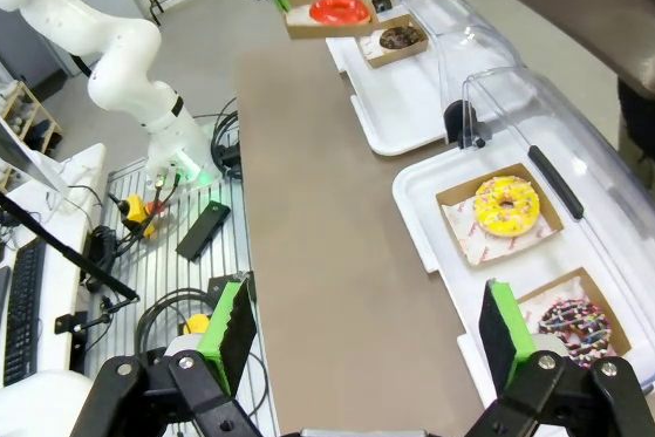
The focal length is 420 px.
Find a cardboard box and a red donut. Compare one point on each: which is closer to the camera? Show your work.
Cardboard box: pixel (389, 55), depth ≈ 85.9 cm
Red donut: pixel (338, 8), depth ≈ 61.8 cm
Compare the depths: 61.8 < 85.9
Closer: red donut
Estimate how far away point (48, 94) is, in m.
3.48
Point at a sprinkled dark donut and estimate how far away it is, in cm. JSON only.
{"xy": [577, 321], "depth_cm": 42.2}
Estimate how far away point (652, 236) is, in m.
0.48
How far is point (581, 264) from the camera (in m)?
0.50
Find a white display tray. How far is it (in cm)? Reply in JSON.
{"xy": [574, 248], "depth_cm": 51.2}
